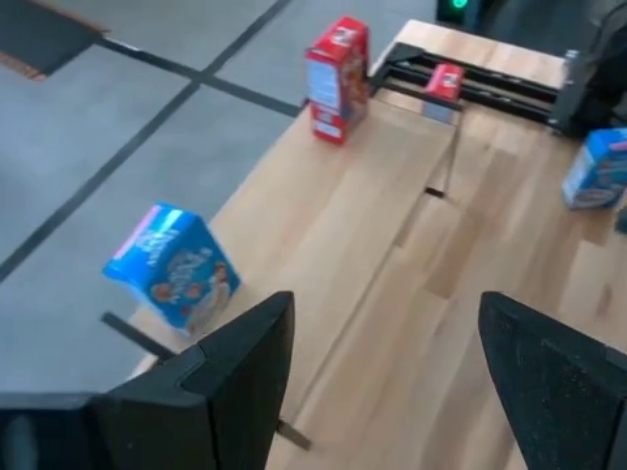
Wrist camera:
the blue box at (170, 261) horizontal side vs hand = left
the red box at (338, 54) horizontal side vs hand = left
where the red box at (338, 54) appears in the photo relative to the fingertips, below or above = above
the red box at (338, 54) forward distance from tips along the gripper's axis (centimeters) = 37.4
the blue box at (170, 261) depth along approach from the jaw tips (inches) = 8.2
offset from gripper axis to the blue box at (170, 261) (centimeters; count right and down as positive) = -15.5, 7.5
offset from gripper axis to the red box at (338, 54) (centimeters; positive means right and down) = -2.7, -8.6
